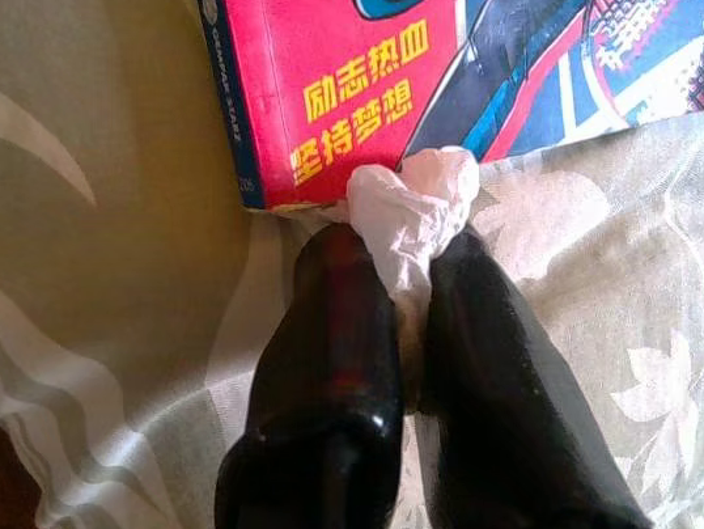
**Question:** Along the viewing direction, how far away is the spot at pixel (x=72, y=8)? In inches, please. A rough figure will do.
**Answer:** 3

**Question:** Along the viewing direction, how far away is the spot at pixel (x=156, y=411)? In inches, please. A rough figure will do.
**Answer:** 4

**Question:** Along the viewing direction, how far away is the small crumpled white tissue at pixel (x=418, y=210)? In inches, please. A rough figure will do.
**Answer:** 3

